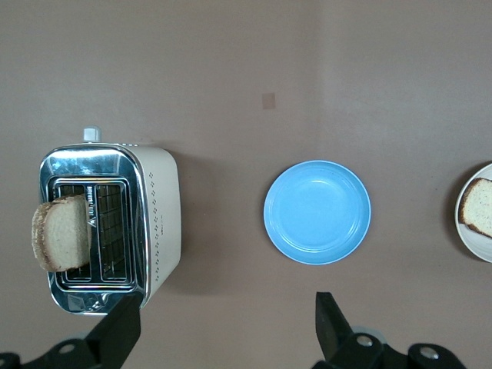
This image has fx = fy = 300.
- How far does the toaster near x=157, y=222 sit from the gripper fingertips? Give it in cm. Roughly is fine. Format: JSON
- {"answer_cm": 31}
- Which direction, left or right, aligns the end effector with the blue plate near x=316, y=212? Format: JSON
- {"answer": "right"}
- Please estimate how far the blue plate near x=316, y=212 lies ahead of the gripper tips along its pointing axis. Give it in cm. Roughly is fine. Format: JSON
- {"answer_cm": 41}
